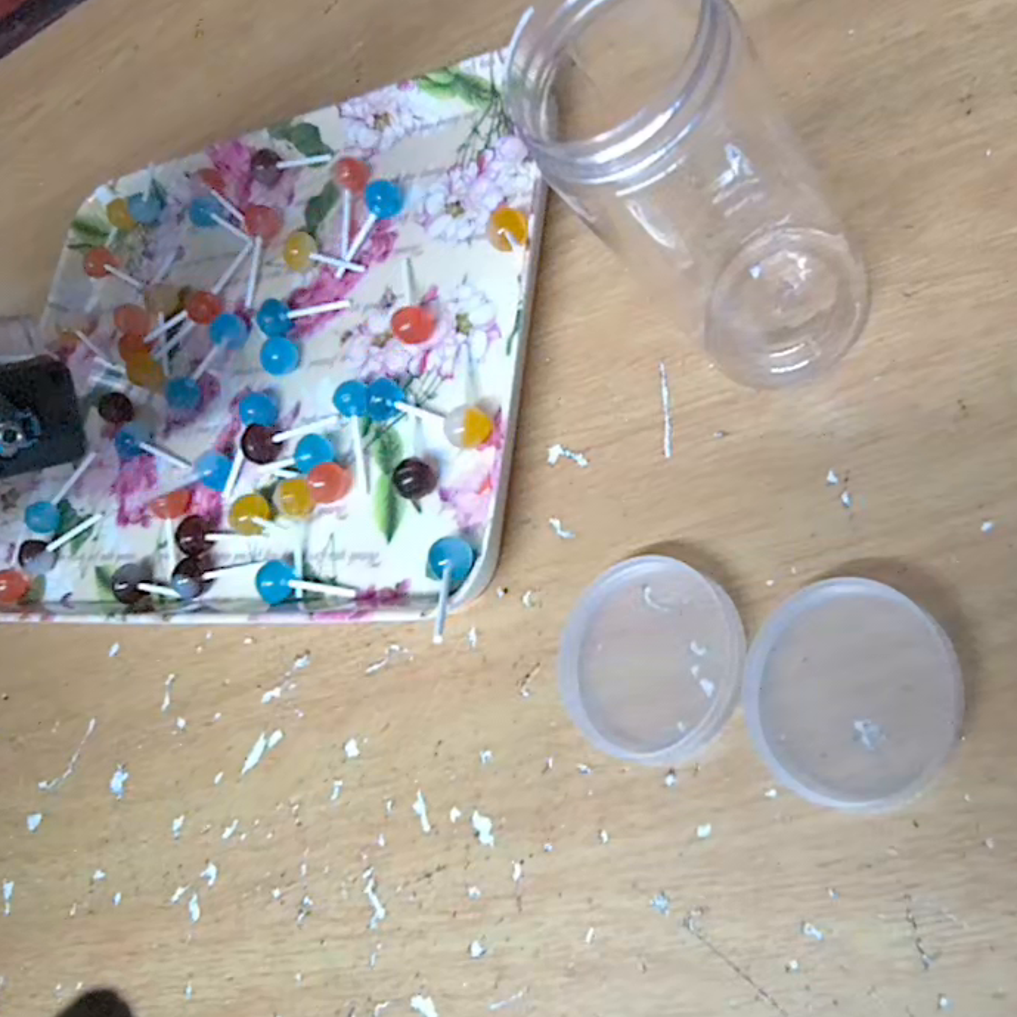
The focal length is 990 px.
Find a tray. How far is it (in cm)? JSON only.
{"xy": [498, 452], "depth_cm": 32.5}
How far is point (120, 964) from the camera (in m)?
0.356
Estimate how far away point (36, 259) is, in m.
0.551
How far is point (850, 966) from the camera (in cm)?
24.1
